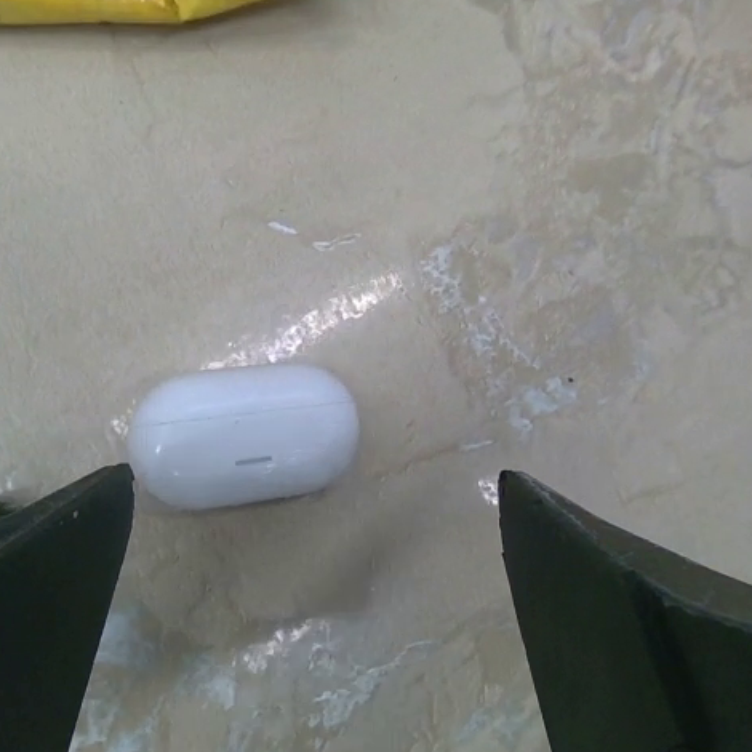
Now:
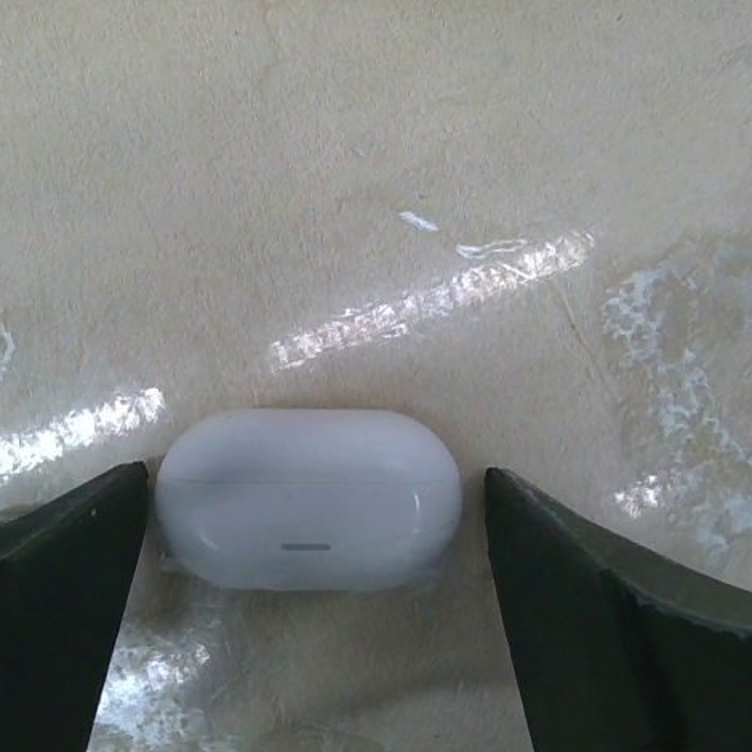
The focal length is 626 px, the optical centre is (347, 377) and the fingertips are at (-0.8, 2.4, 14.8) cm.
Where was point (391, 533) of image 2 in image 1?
[313, 442]
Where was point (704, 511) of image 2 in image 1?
[512, 403]
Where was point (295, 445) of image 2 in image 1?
[231, 389]
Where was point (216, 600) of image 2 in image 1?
[176, 539]
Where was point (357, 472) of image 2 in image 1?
[279, 404]
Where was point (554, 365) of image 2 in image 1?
[395, 318]
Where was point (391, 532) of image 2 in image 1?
[312, 441]
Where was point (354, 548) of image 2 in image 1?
[288, 456]
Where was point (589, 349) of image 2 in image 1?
[416, 304]
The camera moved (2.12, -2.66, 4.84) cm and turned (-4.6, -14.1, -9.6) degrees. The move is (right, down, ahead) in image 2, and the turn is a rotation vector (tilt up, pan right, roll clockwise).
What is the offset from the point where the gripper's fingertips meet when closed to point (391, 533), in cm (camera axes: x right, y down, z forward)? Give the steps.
In image 1: (313, 442)
Lens distortion: small
Without the rotation = (313, 442) rotated by (4.6, 14.1, 9.6) degrees = (461, 399)
Parallax in y = 399 - 533 = -134 px
Pixels from centre = 399 - 377 = 22 px
Depth = (focal length * move down - pixels from centre * move ahead) / parallax = (626 * (-2.66) - 22 * 4.84) / (-134) = (-1665.16 - 106.48) / (-134) = -1771.64 / (-134) = 13.2 cm
Right of the camera = (x - centre x) * depth / focal length = (391 - 347) * 13.2 / 626 = 0.9 cm
Down from the camera = (y - centre y) * depth / focal length = (533 - 377) * 13.2 / 626 = 3.3 cm
Offset = (right, down, depth) - fingertips = (0.9, 3.3, 13.2) - (-0.8, 2.4, 14.8) = (1.7, 0.9, -1.6) cm
Between the fingers? yes
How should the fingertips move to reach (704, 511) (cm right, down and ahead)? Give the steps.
In image 1: (512, 403)
Lens distortion: small
Without the rotation = (512, 403) rotated by (4.6, 14.1, 9.6) degrees = (688, 396)
Parallax in y = 396 - 511 = -115 px
Pixels from centre = 396 - 377 = 19 px
Depth = (focal length * move down - pixels from centre * move ahead) / parallax = (626 * (-2.66) - 19 * 4.84) / (-115) = (-1665.16 - 91.96) / (-115) = -1757.12 / (-115) = 15.3 cm
Right of the camera = (x - centre x) * depth / focal length = (704 - 347) * 15.3 / 626 = 8.7 cm
Down from the camera = (y - centre y) * depth / focal length = (511 - 377) * 15.3 / 626 = 3.3 cm
Offset = (right, down, depth) - fingertips = (8.7, 3.3, 15.3) - (-0.8, 2.4, 14.8) = (9.5, 0.9, 0.5) cm
Between the fingers? no
